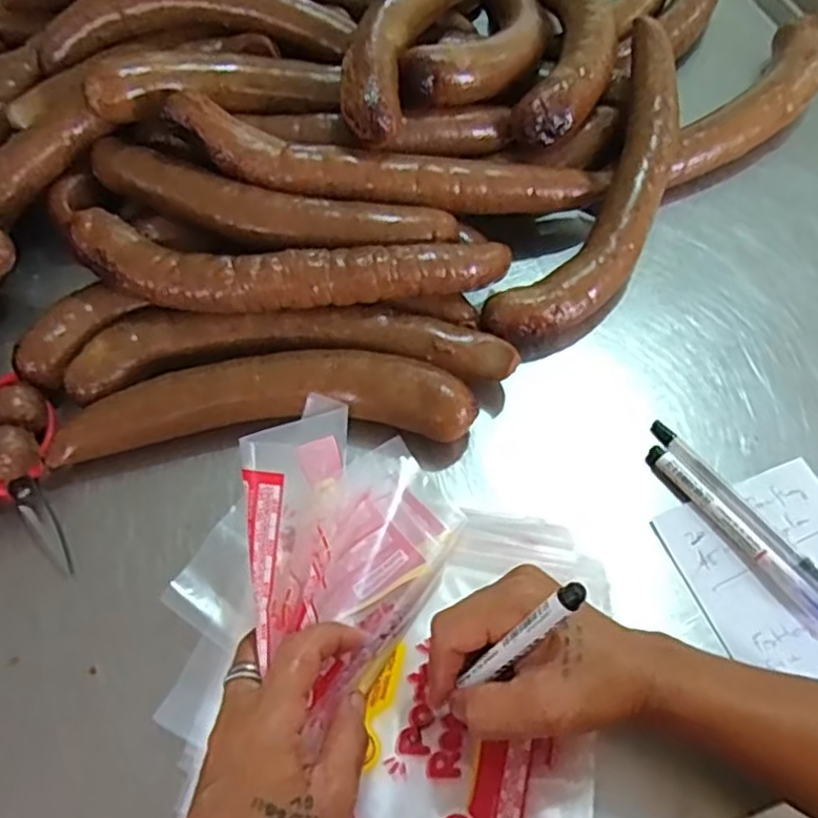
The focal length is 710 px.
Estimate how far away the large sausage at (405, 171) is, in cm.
47.6
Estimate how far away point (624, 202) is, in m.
0.470
